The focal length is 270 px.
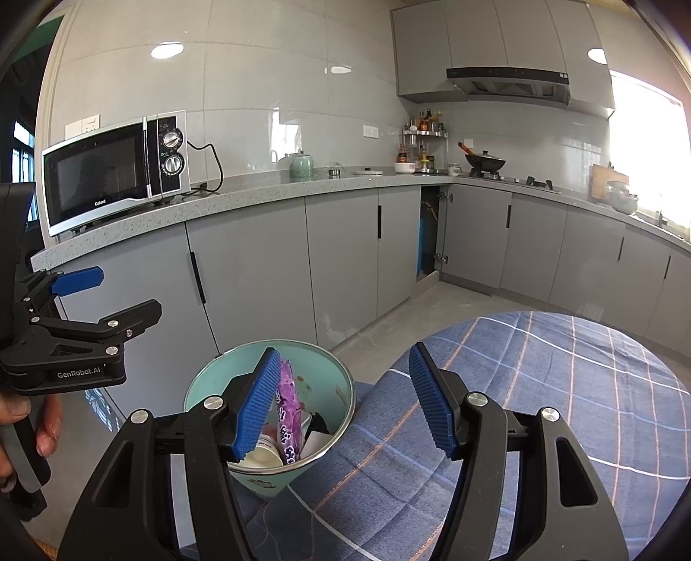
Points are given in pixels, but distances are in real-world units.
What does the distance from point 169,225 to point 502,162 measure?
6.509 ft

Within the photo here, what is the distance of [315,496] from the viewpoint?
170mm

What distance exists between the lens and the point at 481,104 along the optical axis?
1.648 m

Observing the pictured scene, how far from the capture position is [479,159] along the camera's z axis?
5.095 ft

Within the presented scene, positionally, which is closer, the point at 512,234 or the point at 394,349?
the point at 394,349

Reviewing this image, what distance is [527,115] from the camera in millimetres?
1417

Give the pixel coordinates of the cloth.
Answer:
[562, 388]

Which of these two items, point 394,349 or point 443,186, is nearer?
point 394,349

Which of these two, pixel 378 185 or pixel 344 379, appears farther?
pixel 378 185

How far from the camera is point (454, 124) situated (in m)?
1.894

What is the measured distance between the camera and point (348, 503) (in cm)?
15.7

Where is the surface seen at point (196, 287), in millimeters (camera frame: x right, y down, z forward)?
(-396, 11, 655)

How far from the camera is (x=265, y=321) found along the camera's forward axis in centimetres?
86.7

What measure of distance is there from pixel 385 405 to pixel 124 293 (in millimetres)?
642

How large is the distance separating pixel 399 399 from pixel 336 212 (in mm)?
801

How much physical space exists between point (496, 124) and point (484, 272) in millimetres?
1266

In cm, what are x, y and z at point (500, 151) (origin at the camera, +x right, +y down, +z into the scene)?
(130.4, -108.3, 170.8)

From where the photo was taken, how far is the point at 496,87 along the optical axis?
138.4cm
